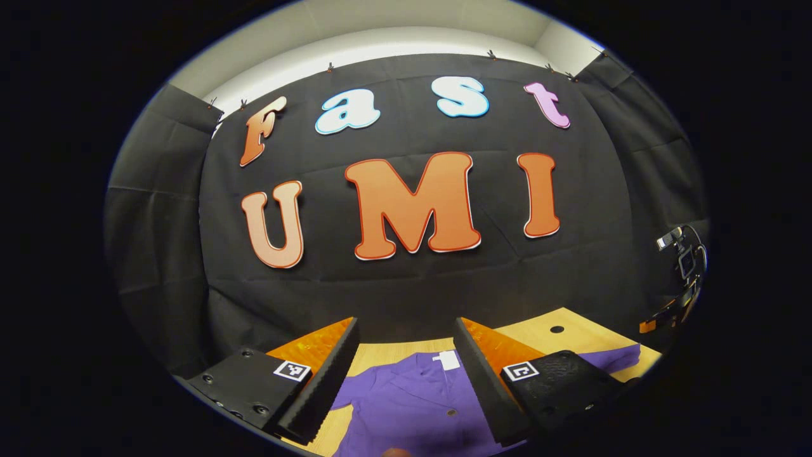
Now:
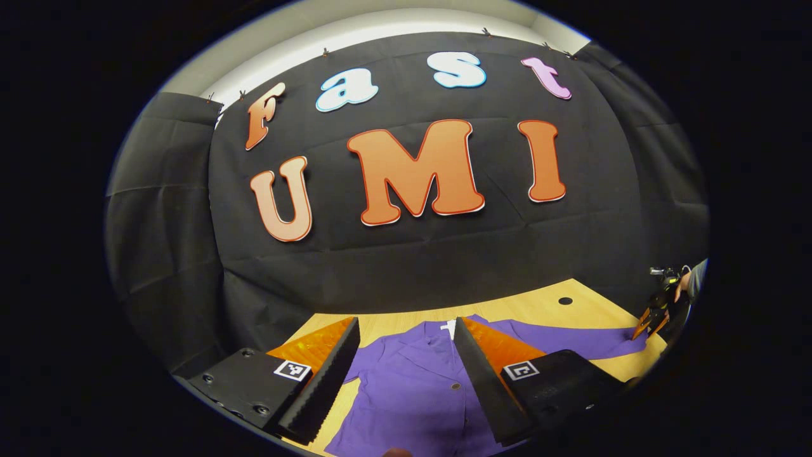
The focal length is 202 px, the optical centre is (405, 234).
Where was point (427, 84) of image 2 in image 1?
[430, 112]
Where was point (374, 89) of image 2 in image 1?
[376, 113]
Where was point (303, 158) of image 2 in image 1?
[298, 184]
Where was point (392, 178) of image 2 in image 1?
[389, 212]
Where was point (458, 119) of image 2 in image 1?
[459, 151]
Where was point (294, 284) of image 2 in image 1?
[282, 310]
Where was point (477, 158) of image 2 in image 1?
[475, 194]
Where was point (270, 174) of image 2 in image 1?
[263, 196]
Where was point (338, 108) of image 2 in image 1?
[338, 132]
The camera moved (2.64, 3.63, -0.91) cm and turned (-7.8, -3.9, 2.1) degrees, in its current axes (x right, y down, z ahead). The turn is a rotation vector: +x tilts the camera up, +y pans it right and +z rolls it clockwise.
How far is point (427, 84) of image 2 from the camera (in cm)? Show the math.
Match in image 1: (430, 112)
Lens distortion: too large to triangulate
Depth: about 49.5 cm
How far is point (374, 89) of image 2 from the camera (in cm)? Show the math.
Match in image 1: (376, 113)
Lens distortion: too large to triangulate
Depth: about 52.8 cm
